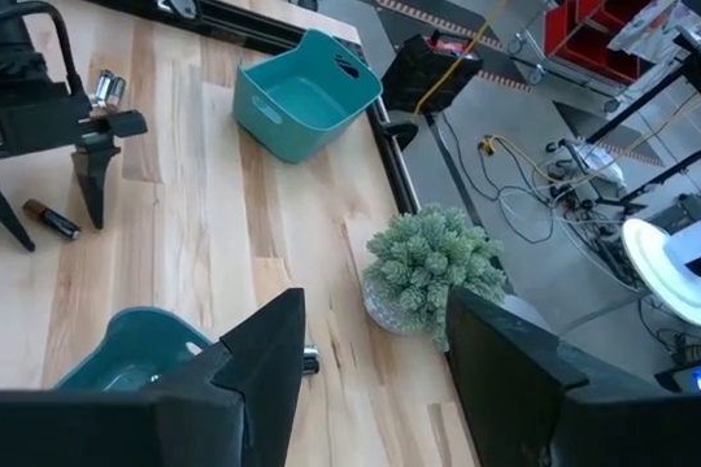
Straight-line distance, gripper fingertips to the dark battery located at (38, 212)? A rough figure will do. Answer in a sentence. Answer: From the end effector fingertips to the dark battery located at (38, 212) it is 38 cm.
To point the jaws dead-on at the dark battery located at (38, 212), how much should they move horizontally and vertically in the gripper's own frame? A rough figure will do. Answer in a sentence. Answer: The sideways and vertical offset from the gripper's axis to the dark battery located at (38, 212) is 27 cm left and 5 cm down.
